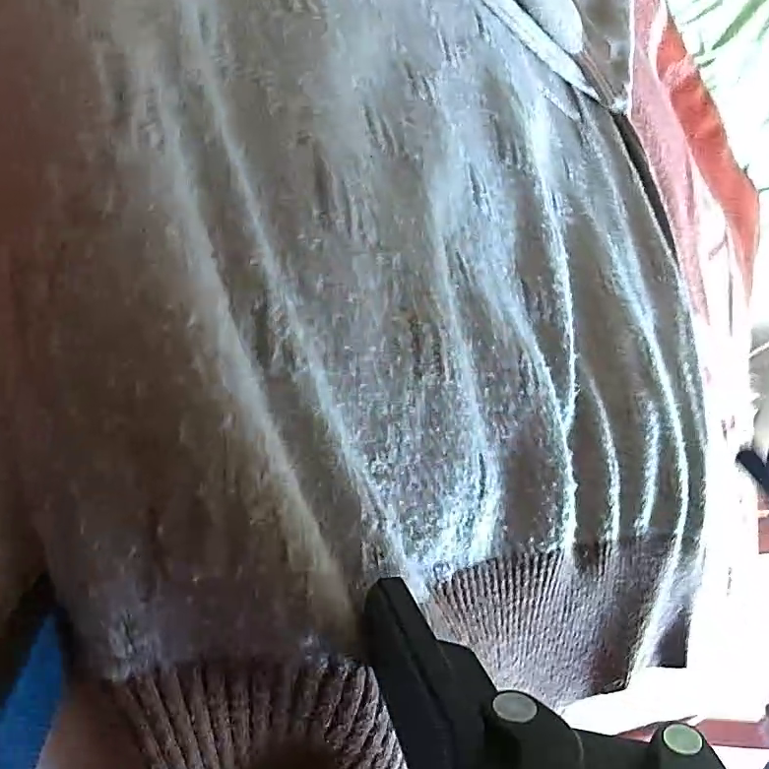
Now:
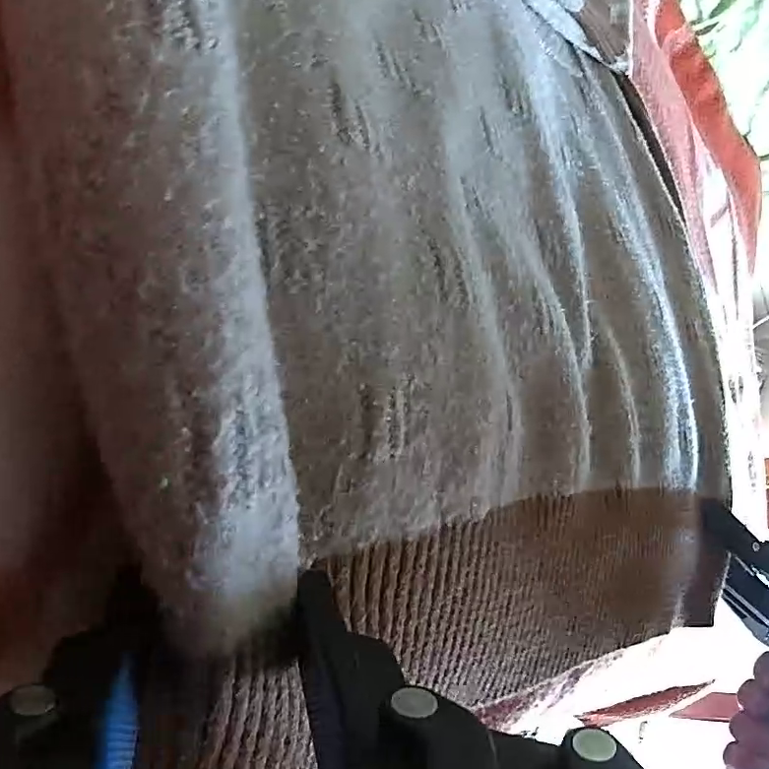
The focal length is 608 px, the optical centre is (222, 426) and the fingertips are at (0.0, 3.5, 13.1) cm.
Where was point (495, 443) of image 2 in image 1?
[462, 512]
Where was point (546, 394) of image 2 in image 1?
[528, 455]
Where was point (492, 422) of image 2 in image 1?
[460, 493]
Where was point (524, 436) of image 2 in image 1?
[501, 498]
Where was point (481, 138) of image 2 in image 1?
[470, 197]
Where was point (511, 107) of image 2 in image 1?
[504, 159]
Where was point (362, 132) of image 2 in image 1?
[345, 212]
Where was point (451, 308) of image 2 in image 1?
[424, 387]
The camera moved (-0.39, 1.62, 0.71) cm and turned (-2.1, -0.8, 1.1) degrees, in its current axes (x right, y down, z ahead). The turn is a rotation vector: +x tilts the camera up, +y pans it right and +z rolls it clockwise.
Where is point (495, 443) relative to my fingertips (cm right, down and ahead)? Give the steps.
Match in image 1: (462, 512)
Lens distortion: too large to triangulate
Depth ≈ 15.3 cm
Right of the camera ≈ 7.4 cm
Down from the camera ≈ 0.5 cm
Offset = (right, down, depth) - fingertips = (7.4, 0.5, 15.3) - (0.0, 3.5, 13.1) = (7.4, -3.0, 2.2) cm
Is that point where the fingertips would close? no
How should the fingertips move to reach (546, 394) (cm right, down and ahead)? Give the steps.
Match in image 1: (528, 455)
Lens distortion: too large to triangulate
Depth ≈ 17.2 cm
Right of the camera ≈ 10.2 cm
Down from the camera ≈ -1.0 cm
Offset = (right, down, depth) - fingertips = (10.2, -1.0, 17.2) - (0.0, 3.5, 13.1) = (10.2, -4.5, 4.1) cm
Is that point where the fingertips would close? no
